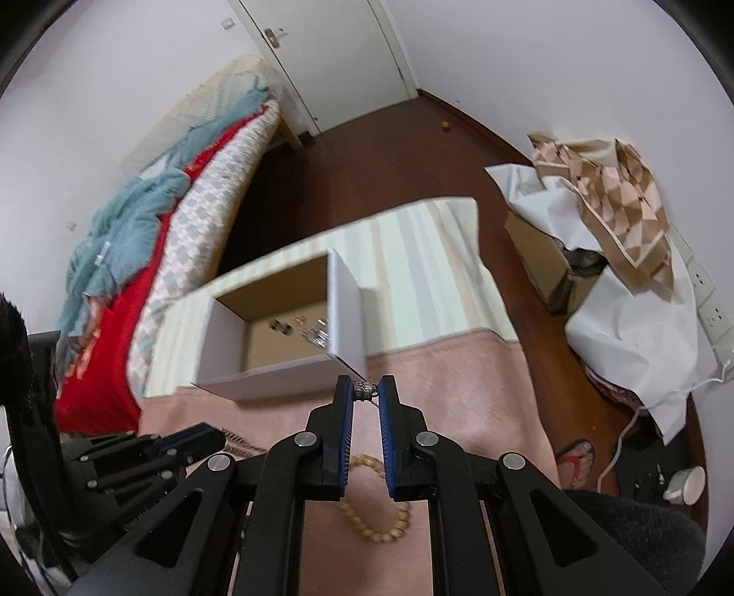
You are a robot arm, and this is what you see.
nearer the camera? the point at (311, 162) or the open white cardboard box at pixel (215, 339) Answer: It looks like the open white cardboard box at pixel (215, 339) is nearer.
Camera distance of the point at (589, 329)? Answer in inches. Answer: It's roughly 19 in from the lens.
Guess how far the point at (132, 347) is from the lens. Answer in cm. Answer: Approximately 43 cm.
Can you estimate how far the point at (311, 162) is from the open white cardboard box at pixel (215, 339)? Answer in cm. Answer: My estimate is 172 cm.
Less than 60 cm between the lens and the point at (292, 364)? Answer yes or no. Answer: Yes.
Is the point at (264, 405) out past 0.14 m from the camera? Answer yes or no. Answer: Yes.
